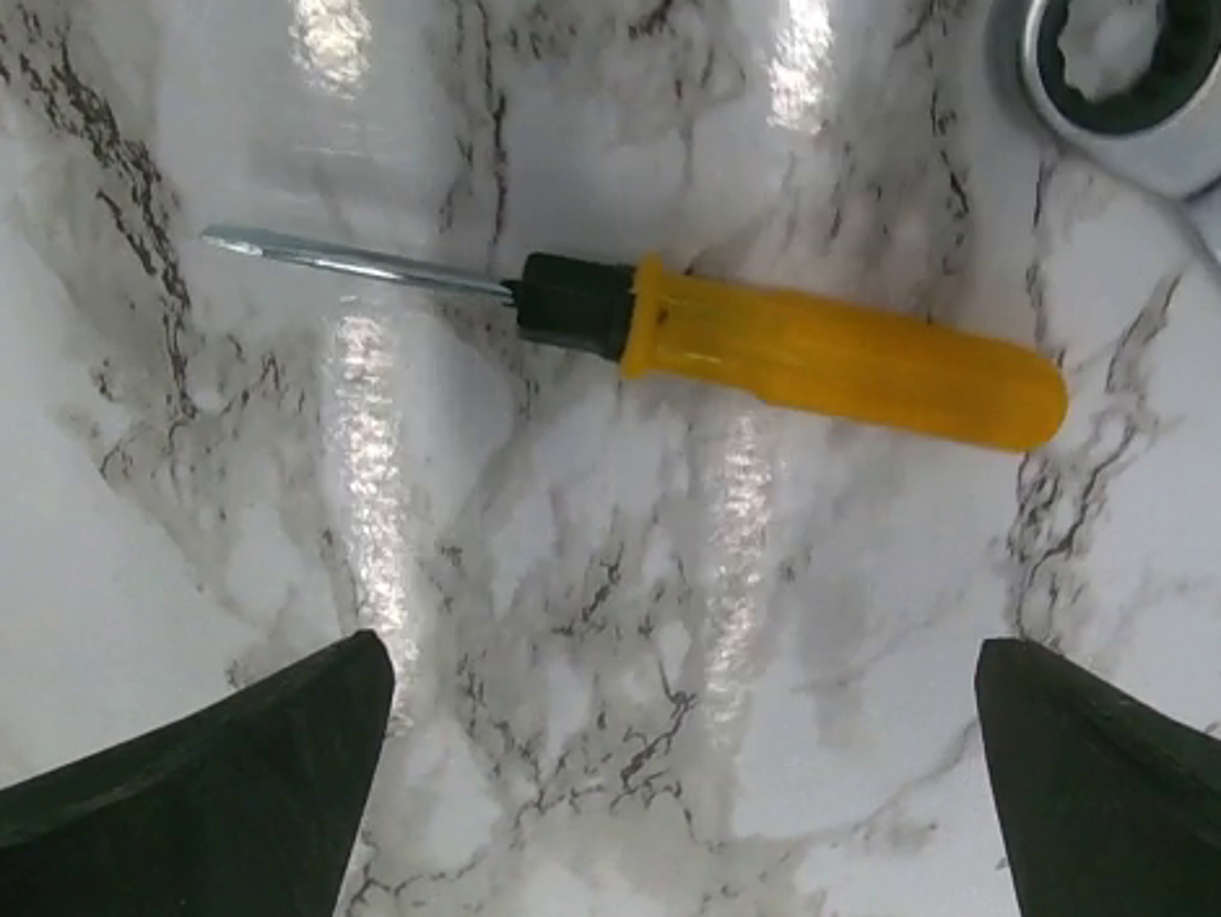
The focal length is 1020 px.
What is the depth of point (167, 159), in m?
0.148
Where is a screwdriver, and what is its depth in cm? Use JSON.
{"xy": [796, 349], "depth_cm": 15.2}
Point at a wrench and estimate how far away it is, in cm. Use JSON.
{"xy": [1183, 133], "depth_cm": 14.4}
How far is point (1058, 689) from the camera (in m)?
0.118
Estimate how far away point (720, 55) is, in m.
0.146
